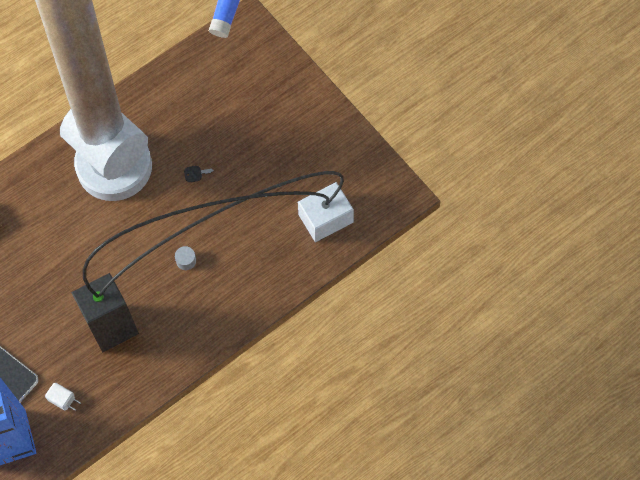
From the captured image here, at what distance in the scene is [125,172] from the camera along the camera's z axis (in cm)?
213.9

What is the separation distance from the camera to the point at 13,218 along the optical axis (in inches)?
86.11

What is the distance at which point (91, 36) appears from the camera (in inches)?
71.49

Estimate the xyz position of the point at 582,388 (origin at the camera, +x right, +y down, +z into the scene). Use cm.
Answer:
(58.0, 32.8, 297.9)

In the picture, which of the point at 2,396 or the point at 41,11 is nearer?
the point at 41,11

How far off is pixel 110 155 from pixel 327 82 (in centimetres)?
42.1

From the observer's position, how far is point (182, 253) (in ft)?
7.007

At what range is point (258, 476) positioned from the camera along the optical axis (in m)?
2.911

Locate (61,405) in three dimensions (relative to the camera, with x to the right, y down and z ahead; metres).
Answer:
(-0.391, 0.251, 2.041)

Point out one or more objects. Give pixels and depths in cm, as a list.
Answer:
- key [195,173]: 221.2 cm

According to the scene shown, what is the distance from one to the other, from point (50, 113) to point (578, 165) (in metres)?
1.273

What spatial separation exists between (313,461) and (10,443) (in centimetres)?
107.8

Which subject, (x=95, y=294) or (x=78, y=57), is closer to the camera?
(x=78, y=57)

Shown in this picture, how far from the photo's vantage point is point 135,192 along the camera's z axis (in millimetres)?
2193

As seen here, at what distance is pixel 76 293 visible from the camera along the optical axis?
78.12 inches

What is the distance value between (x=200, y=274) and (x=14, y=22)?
1472mm

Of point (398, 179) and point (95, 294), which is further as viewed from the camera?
point (398, 179)

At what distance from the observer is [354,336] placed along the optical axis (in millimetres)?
3032
